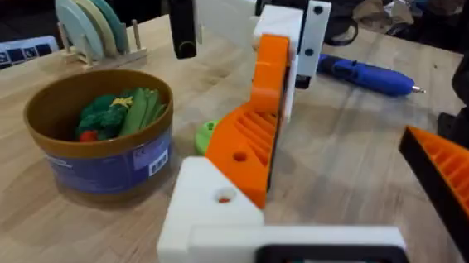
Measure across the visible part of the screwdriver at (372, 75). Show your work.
Actual size: about 4.4 cm
Edge pixels: (368, 88), (375, 66)
Size in pixels = sqrt((375 - 368)^2 + (88 - 66)^2) = 23 px
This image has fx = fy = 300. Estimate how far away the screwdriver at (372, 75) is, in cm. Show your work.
Depth = focal length * actual size / size in pixels = 300 * 4.4 / 23 = 57.4 cm
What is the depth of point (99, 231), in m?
0.296
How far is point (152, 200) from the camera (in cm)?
33.3
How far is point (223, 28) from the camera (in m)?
0.322
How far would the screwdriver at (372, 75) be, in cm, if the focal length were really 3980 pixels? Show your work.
Depth = focal length * actual size / size in pixels = 3980 * 4.4 / 23 = 761.4 cm
